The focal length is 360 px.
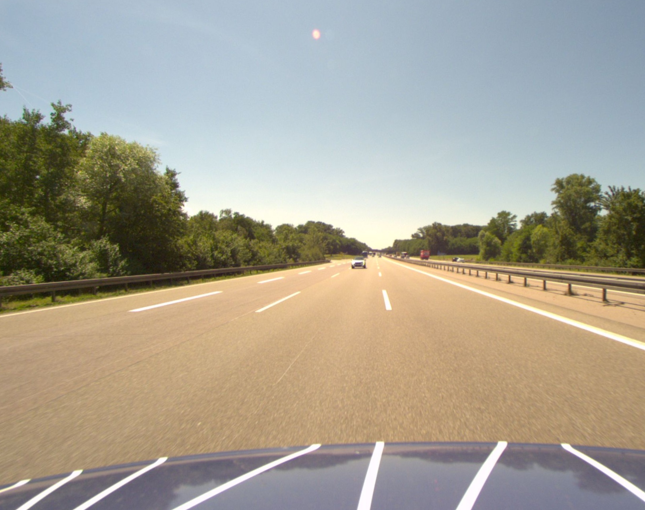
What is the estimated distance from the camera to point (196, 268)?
94.0 feet

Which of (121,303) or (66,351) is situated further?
(121,303)

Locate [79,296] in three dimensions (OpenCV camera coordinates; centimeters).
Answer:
(-1027, 186, 1776)

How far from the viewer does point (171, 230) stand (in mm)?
25610

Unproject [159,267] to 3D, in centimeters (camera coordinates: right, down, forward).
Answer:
(-978, 80, 2468)

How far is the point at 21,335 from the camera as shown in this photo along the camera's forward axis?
31.3 feet

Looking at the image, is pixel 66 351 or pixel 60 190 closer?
pixel 66 351

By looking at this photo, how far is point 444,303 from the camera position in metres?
11.7

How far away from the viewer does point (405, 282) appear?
69.5 feet

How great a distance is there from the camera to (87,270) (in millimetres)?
19176

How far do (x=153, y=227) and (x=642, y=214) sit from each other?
149 ft

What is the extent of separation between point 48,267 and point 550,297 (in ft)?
67.8

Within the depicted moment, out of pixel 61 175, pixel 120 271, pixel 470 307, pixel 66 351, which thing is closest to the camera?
pixel 66 351

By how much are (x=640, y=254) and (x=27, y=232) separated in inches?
2097

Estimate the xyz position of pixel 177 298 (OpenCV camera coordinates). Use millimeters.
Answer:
(-5828, 1862, 16423)

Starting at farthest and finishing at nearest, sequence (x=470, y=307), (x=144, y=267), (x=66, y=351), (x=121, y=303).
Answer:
(x=144, y=267)
(x=121, y=303)
(x=470, y=307)
(x=66, y=351)

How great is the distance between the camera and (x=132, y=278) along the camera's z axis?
19.5 metres

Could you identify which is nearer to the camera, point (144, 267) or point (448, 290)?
point (448, 290)

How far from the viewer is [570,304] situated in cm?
1040

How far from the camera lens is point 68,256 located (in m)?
18.6

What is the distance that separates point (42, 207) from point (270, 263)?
26.4 meters

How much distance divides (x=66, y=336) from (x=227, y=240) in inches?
1091

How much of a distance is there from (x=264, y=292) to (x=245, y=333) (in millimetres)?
9347
